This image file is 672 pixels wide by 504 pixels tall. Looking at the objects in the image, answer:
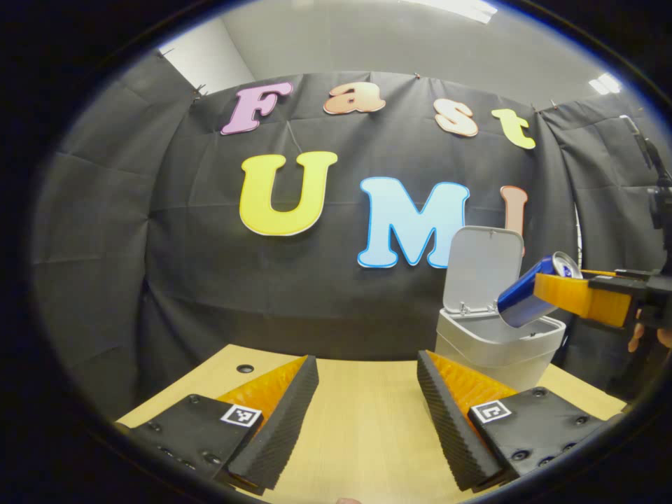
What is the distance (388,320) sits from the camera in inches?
27.94

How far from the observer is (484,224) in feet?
2.297

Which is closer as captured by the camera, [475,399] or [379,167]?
[475,399]

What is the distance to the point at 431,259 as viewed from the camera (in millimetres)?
690

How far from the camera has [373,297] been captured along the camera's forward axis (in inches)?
28.11

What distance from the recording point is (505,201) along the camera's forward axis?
697mm

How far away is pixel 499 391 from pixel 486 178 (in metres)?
0.917

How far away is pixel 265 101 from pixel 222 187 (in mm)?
522

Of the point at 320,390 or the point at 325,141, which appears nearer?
the point at 320,390

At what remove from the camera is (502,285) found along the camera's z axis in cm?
41.8

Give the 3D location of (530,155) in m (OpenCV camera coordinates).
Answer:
(0.936, -0.570, 0.686)

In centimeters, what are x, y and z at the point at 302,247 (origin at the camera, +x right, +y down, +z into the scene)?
(-10.9, -1.7, 72.6)

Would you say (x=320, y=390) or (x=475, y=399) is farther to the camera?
(x=320, y=390)

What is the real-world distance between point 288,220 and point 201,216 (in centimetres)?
36.5

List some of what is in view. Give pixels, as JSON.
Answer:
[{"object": "bin", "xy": [500, 343]}, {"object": "desk", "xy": [364, 435]}]

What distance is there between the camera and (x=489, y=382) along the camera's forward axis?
7.6 centimetres

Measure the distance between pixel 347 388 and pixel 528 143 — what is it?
144.3cm

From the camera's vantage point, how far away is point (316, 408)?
41.7cm
